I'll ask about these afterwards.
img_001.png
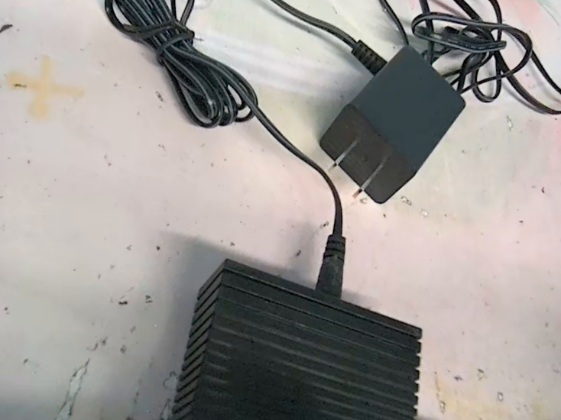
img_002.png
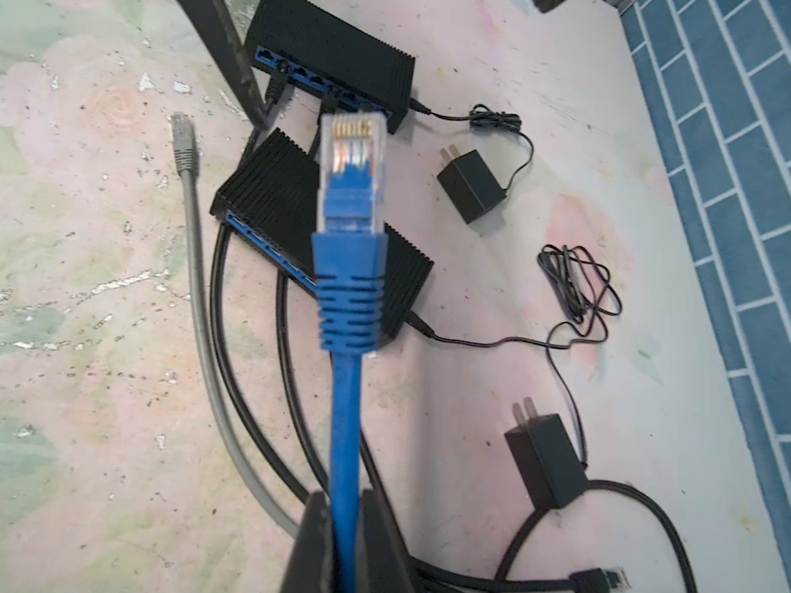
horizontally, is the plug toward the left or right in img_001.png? right
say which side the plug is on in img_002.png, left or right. right
